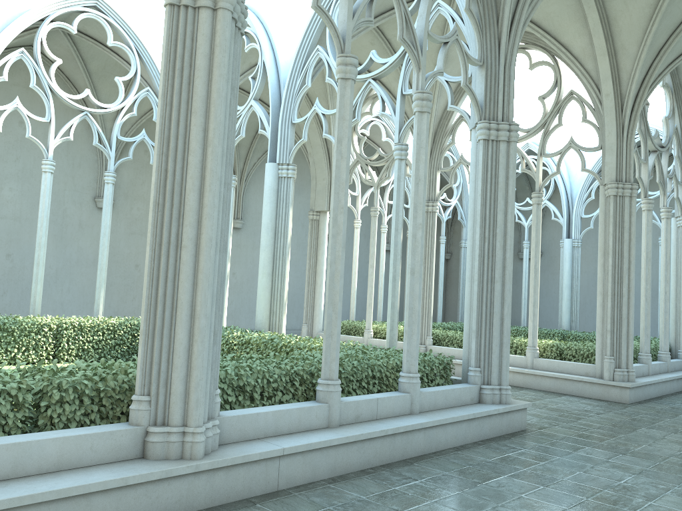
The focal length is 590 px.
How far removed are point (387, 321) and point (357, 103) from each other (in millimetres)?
3706

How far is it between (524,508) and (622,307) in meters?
7.38

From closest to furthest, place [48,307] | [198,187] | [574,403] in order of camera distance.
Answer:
[198,187]
[574,403]
[48,307]

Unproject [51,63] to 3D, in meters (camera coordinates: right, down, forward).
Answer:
(-7.82, -5.19, 15.96)

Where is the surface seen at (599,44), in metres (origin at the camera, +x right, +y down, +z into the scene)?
(4.80, -3.92, 10.99)

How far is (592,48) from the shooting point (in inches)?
443

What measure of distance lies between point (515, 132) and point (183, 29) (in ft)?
15.9

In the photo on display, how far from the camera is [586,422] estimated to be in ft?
28.0

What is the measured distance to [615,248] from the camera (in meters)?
11.1

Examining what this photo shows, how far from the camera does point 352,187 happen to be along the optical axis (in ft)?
80.1

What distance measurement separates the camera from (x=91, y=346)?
37.8 ft

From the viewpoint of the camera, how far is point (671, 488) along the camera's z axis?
5547 millimetres

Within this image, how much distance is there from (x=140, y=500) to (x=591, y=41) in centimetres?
1096

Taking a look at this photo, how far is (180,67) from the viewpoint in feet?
15.1

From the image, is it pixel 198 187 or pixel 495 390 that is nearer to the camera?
pixel 198 187

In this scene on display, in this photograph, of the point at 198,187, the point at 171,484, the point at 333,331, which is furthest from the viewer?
the point at 333,331

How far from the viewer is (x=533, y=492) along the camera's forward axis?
5177 mm

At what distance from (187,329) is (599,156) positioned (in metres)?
18.9

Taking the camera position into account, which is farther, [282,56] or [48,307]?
[48,307]

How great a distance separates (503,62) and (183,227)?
17.8 ft

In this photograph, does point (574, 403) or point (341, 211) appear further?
point (574, 403)

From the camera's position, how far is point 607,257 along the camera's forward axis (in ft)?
36.7

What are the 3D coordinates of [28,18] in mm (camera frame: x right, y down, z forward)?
(-6171, -4673, 11656)
